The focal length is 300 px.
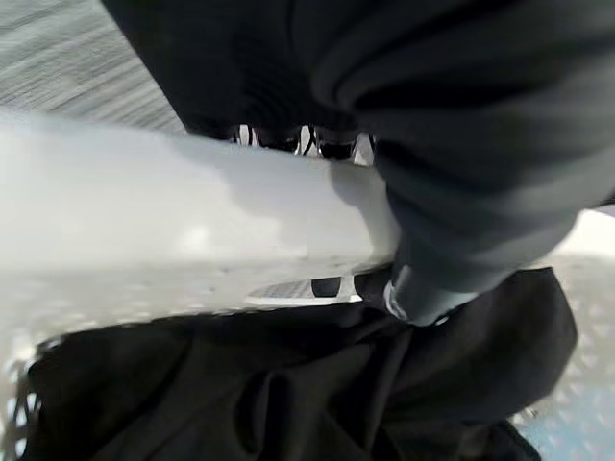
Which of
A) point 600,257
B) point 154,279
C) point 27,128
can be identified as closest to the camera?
point 27,128

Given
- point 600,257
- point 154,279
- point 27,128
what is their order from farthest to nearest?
point 600,257
point 154,279
point 27,128

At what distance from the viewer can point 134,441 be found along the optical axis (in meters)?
0.131

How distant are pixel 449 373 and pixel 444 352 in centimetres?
1.3

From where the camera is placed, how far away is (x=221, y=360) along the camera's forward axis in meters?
0.148

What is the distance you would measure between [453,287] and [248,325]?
0.115 m

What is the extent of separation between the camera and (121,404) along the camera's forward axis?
0.439ft

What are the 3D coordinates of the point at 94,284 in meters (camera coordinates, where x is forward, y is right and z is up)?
(0.075, -0.055, -0.009)

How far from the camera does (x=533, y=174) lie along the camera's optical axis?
0.160 feet

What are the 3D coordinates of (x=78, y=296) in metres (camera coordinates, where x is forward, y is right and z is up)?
(0.077, -0.060, -0.012)

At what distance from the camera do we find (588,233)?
11.9 centimetres

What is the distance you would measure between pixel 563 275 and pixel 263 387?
6.28 inches

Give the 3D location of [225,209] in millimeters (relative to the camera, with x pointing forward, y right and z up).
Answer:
(65, -19, 8)

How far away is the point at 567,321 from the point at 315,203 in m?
0.177

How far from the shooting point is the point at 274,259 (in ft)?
0.244

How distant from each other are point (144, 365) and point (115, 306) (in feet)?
0.188

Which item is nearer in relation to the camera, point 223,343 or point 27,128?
point 27,128

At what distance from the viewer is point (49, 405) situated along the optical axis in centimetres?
12.5

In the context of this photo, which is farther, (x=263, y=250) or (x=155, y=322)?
(x=155, y=322)

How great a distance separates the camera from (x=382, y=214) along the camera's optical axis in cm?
7.9

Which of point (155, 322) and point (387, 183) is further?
point (155, 322)

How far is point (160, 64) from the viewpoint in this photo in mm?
62

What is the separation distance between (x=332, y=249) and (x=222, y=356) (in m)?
0.103
